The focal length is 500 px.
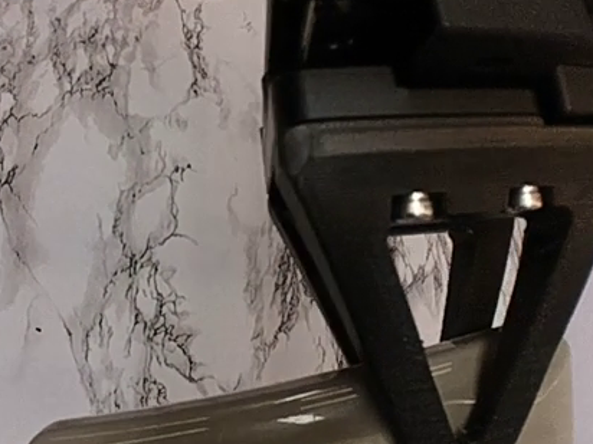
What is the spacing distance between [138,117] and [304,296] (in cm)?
17.6

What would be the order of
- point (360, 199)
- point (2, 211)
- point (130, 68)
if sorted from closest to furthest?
1. point (360, 199)
2. point (2, 211)
3. point (130, 68)

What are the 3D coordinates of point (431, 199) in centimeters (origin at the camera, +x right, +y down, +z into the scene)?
(2.2, -0.4, 7.8)

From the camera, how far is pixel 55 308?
25.1cm

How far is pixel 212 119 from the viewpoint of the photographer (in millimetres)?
364

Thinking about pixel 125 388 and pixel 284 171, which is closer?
pixel 284 171

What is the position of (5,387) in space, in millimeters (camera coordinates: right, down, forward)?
(-152, 87, 219)

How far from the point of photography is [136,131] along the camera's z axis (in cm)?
32.1

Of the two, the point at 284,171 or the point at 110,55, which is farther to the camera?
the point at 110,55

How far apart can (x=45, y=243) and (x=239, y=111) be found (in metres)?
0.188

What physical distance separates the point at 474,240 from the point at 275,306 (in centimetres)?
23.6

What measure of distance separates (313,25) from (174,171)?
0.893ft

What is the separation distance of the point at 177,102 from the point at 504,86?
0.306 m

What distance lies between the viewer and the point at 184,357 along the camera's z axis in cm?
29.1

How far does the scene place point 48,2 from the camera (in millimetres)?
308

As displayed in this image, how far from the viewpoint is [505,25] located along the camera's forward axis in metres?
0.060

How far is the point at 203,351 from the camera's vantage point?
301mm

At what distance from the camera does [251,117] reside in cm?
39.0

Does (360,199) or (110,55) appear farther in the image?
(110,55)

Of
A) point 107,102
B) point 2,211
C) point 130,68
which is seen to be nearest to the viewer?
point 2,211

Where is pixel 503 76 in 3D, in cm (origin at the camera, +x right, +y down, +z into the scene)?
(3.4, -2.3, 7.3)

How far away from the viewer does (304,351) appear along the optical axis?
348 millimetres

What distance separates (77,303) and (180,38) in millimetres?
228
